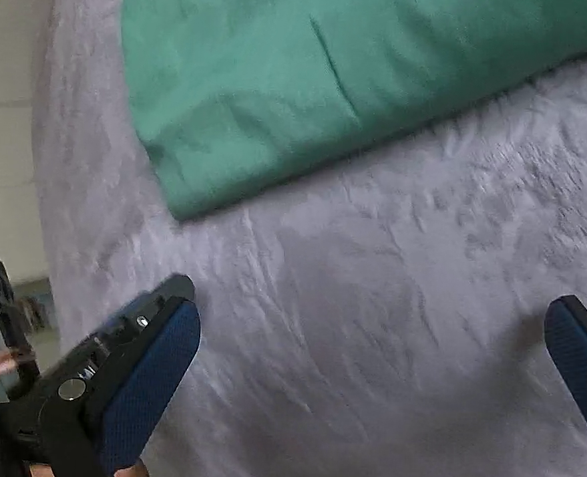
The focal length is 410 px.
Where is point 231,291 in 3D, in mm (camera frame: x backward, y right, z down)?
(-253, -39, 33)

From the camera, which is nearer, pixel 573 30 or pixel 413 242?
pixel 573 30

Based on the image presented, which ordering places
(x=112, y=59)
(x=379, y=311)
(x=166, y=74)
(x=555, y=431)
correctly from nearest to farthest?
(x=555, y=431)
(x=379, y=311)
(x=166, y=74)
(x=112, y=59)

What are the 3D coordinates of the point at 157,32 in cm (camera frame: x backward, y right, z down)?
(-25.1, -10.1, -13.7)

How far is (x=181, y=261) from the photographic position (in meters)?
0.299

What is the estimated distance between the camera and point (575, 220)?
0.101 meters

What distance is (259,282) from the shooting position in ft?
0.751

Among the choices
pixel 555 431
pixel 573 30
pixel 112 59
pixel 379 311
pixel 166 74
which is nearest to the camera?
pixel 573 30

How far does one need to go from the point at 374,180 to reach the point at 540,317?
0.270ft

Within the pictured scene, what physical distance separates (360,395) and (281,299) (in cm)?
6.4

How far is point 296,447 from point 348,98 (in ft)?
0.690

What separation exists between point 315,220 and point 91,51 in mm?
384

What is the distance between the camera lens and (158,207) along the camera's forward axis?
0.316m

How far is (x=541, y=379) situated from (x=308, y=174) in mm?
131

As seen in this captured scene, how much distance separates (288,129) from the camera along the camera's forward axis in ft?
0.557

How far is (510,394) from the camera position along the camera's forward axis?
126mm

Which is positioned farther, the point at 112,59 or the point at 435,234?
the point at 112,59

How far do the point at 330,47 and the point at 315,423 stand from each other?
19.5cm

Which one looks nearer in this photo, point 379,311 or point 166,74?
point 379,311

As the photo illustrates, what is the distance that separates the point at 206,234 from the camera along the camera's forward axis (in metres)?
0.268

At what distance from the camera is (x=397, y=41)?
0.393 ft

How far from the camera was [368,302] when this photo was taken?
6.73 inches

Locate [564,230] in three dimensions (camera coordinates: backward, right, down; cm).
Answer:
(-10.5, 8.0, 0.0)
